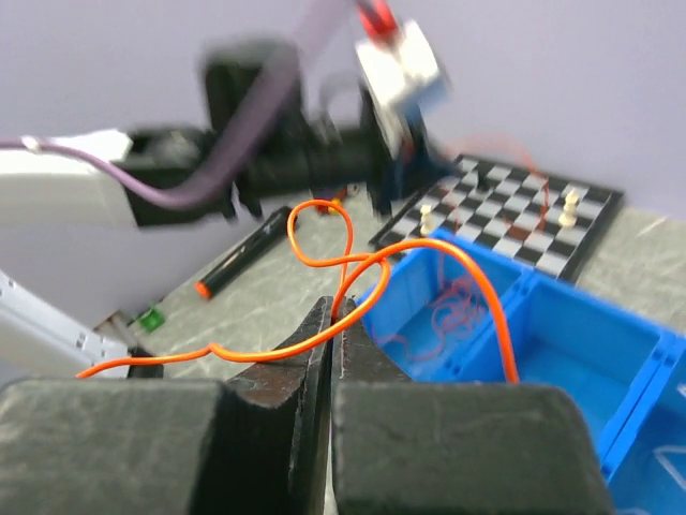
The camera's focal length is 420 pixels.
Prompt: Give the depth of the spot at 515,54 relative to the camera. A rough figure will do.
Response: About 27in.

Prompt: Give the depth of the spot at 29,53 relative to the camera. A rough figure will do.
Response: About 22in.

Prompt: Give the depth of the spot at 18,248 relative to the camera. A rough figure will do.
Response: About 25in.

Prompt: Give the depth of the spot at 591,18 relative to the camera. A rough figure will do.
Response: About 23in.

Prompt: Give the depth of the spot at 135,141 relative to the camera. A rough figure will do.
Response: About 13in.

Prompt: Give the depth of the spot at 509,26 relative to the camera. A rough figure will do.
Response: About 27in.

